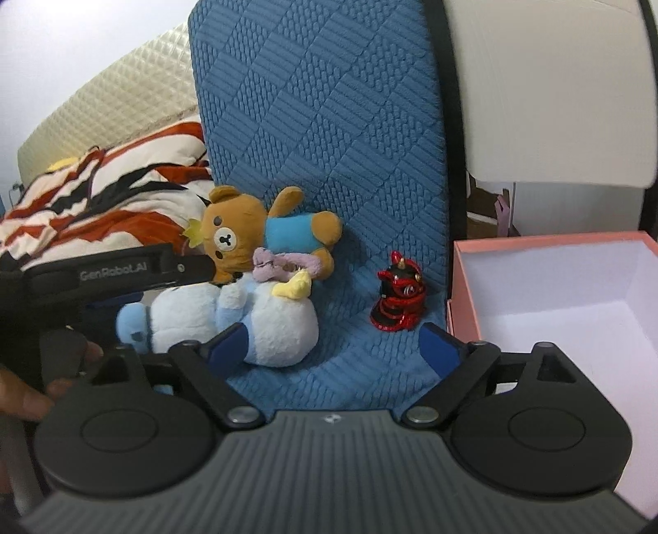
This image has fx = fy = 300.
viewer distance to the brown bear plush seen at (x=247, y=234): 40.1 cm
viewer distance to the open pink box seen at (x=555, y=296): 31.6 cm
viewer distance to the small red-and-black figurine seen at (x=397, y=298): 35.5 cm
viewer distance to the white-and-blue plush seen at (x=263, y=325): 30.5 cm
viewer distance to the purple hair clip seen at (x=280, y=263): 36.3 cm
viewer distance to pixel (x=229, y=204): 40.4 cm
